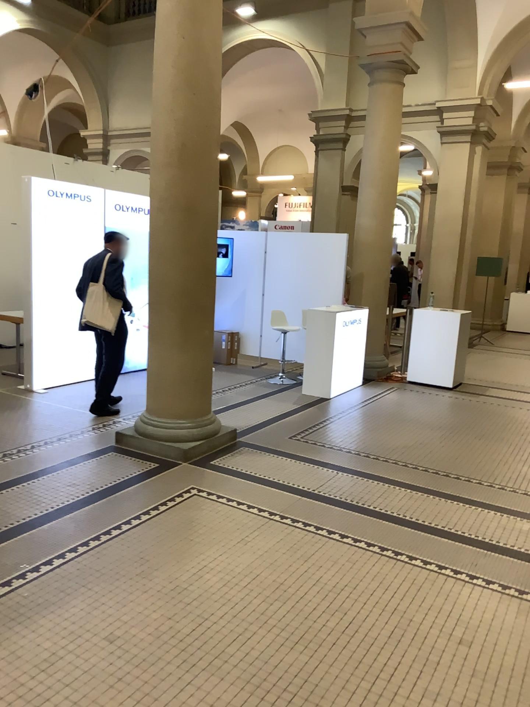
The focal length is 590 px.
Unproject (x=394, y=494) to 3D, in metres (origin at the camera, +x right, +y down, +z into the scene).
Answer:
(0.88, 0.98, 4.05)

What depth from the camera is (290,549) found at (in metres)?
3.21

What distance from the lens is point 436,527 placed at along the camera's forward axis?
3576 millimetres

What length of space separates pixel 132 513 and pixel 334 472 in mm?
1571

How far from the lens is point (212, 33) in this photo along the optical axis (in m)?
4.30

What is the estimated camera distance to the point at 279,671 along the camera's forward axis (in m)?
2.27

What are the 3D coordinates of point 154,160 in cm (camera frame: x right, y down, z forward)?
(-81, -138, 426)

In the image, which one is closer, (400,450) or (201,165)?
(201,165)

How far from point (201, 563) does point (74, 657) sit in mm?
843

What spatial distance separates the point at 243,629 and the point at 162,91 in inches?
138

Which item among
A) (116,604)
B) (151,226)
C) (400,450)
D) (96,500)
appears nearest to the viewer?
(116,604)

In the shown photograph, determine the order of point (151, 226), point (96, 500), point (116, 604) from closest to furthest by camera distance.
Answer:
1. point (116, 604)
2. point (96, 500)
3. point (151, 226)

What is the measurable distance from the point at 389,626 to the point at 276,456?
219 cm

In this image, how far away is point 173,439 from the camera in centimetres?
455

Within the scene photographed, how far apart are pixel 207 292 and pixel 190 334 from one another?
35cm

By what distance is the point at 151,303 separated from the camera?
14.7 feet

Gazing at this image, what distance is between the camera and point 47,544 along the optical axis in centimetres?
312

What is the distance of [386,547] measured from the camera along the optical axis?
3303 mm

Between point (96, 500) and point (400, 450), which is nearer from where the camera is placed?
point (96, 500)

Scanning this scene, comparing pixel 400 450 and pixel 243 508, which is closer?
pixel 243 508

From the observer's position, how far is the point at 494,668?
2.36 m

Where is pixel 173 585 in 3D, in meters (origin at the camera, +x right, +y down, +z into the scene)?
(-0.44, 1.11, 2.81)

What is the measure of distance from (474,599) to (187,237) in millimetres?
3049
